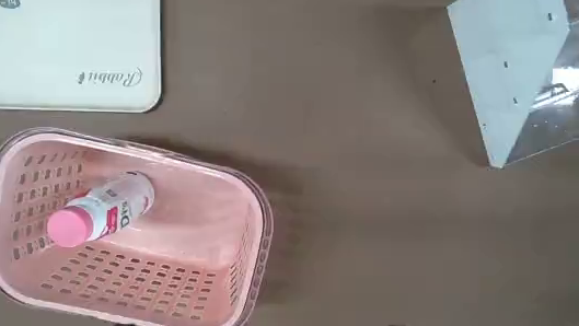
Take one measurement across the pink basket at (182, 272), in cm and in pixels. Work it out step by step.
Real size ≈ 20.0 cm
Edges: (106, 320), (142, 146)
Size in the image = √((142 - 106)² + (320 - 146)²) = 178 px
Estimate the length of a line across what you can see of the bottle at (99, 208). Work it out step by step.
Real size ≈ 5.2 cm
Edges: (90, 189), (111, 232)
Size in the image = √((111 - 90)² + (232 - 189)²) = 48 px
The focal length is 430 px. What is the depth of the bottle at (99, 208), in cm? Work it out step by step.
Distance from the camera = focal length · real size / size in the image = 430 · 5.2 / 48 = 46.6 cm
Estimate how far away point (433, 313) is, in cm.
66.4
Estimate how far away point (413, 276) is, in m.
0.652
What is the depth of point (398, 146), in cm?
61.6
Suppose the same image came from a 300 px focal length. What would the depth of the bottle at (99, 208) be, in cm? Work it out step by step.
Distance from the camera = focal length · real size / size in the image = 300 · 5.2 / 48 = 32.5 cm
